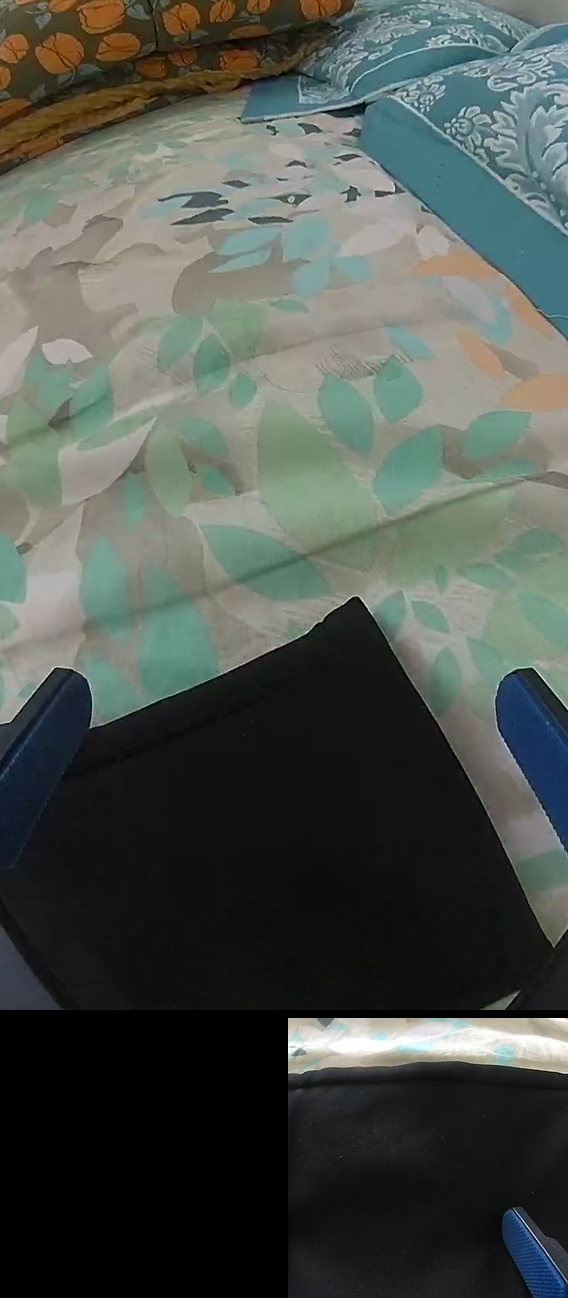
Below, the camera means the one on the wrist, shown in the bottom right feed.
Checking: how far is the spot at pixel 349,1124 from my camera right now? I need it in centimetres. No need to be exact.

12 cm

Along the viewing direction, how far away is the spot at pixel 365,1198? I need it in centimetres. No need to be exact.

10 cm

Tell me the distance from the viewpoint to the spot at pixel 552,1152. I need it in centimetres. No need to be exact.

12 cm

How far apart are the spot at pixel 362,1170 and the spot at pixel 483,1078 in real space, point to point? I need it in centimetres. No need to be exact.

8 cm

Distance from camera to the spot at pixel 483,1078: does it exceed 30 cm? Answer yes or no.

no

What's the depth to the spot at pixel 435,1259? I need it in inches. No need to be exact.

4 in

